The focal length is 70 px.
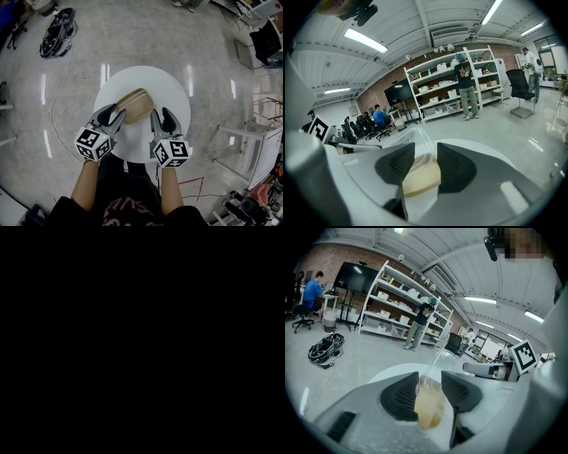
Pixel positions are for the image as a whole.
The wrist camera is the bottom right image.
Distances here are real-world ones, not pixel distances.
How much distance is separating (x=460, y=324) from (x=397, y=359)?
5114 mm

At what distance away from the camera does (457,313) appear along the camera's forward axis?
4265mm

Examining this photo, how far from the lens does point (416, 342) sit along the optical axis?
202.2cm

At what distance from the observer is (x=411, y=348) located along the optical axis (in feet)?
6.741

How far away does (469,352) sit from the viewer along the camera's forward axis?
5.427 metres

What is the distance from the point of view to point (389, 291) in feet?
5.727

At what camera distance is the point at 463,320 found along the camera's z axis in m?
5.017

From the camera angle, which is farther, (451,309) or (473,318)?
(473,318)

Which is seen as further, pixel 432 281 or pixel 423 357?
pixel 432 281

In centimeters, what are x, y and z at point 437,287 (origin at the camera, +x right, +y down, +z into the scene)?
(40.3, -232.8, 259.0)

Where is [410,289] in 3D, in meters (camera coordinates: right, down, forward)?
(-0.537, -1.508, 1.732)

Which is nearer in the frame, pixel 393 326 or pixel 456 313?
pixel 393 326

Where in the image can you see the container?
(429, 409)

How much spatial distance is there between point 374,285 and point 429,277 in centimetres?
193.6

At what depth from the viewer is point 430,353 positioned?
2.326 m

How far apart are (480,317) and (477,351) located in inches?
117.95

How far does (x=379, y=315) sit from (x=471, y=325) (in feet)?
21.689

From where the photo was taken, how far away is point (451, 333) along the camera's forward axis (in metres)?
2.113
